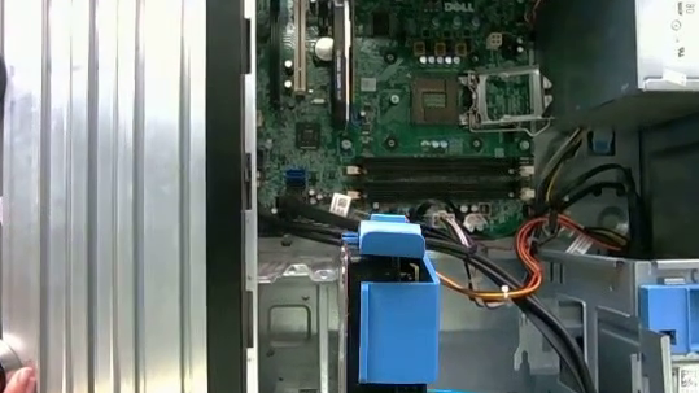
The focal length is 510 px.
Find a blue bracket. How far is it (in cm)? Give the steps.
Location: (400, 311)
Edge pixels: (361, 299), (439, 299)
Apparent size = 439 − 361 = 78 px
Actual size ≈ 1.9 cm
Distance = focal length × actual size ÷ apparent size = 510 × 1.9 ÷ 78 = 12.4 cm
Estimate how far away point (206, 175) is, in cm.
27.6
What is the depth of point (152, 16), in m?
0.449
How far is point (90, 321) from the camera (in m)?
0.438
